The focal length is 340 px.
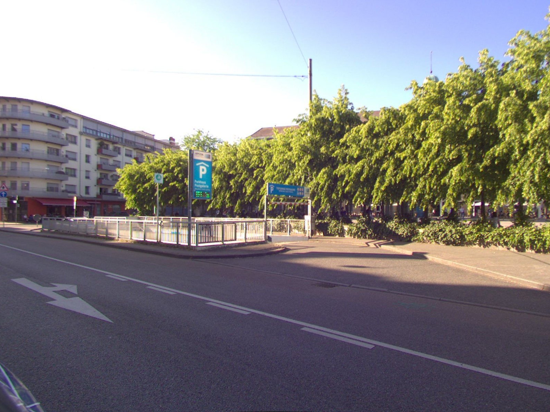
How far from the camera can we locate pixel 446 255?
1148 cm

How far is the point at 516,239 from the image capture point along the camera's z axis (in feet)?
39.9

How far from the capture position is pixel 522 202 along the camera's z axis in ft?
38.9

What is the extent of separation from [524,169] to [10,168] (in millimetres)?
63205

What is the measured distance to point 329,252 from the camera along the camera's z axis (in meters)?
13.3

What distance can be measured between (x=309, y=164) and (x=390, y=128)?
5001 mm

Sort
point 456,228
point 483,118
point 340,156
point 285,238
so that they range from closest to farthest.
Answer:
point 483,118, point 456,228, point 340,156, point 285,238

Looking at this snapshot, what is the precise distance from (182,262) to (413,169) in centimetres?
1037

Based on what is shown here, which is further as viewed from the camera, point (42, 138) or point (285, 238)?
point (42, 138)

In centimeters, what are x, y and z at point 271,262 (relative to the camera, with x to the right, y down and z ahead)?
(-11, 177, 1111)

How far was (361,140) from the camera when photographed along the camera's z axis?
17.5 metres

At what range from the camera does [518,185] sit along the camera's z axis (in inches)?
460

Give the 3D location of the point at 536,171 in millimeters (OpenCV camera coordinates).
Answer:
(8285, -1070, 10806)

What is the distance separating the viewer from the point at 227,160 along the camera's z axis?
1103 inches

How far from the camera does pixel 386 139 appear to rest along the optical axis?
16.5 m

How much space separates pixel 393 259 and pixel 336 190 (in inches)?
315

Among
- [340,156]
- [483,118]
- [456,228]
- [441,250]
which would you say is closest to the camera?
[483,118]

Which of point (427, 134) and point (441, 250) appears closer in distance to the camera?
point (441, 250)

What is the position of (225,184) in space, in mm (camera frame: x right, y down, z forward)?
(-4157, -1799, 29056)

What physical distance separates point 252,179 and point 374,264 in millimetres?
17295

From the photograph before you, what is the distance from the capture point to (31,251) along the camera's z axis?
1401 cm

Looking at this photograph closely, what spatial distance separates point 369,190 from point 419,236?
3269mm

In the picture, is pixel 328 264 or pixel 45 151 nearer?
pixel 328 264
